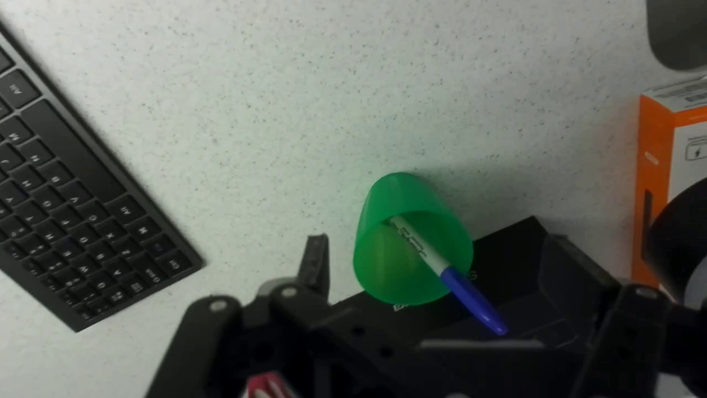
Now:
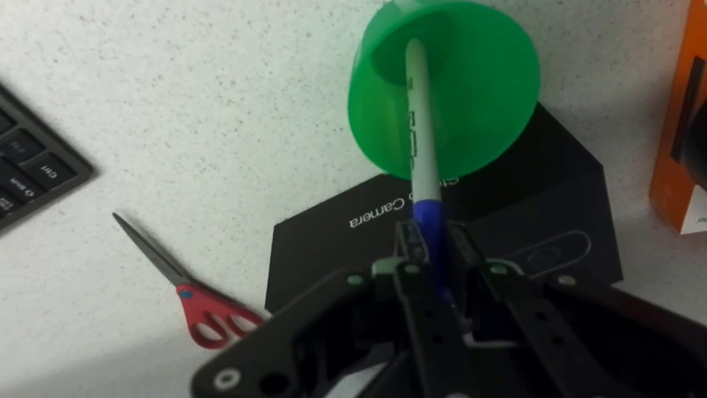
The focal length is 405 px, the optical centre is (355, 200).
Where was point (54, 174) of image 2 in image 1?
[177, 266]
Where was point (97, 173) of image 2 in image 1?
[205, 265]
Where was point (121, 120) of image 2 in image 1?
[231, 227]
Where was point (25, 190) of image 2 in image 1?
[154, 277]
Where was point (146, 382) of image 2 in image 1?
out of view
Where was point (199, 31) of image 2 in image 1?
[296, 171]
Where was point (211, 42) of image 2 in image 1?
[303, 178]
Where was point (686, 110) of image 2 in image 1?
[645, 224]
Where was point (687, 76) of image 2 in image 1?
[643, 201]
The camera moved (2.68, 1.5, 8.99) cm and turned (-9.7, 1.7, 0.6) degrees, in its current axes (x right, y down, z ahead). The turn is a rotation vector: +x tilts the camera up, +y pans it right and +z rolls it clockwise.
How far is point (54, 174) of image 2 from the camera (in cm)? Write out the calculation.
Match in image 1: (177, 266)
Lens distortion: small
Without the rotation = (177, 266) rotated by (9.7, -1.7, -0.6) degrees = (165, 199)
Shift in x = 165 - 54 = 111 px
Pixels from centre = 165 - 355 = -190 px
Depth = (focal length * move right - pixels from centre * move ahead) / shift = (405 * 2.68 - (-190) * 8.99) / 111 = (1085.4 - (-1708.1)) / 111 = 2793.5 / 111 = 25.2 cm
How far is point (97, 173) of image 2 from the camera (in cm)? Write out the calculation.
Match in image 1: (205, 265)
Lens distortion: small
Without the rotation = (205, 265) rotated by (9.7, -1.7, -0.6) degrees = (194, 198)
Shift in x = 194 - 97 = 97 px
Pixels from centre = 194 - 355 = -161 px
Depth = (focal length * move right - pixels from centre * move ahead) / shift = (405 * 2.68 - (-161) * 8.99) / 97 = (1085.4 - (-1447.39)) / 97 = 2532.79 / 97 = 26.1 cm
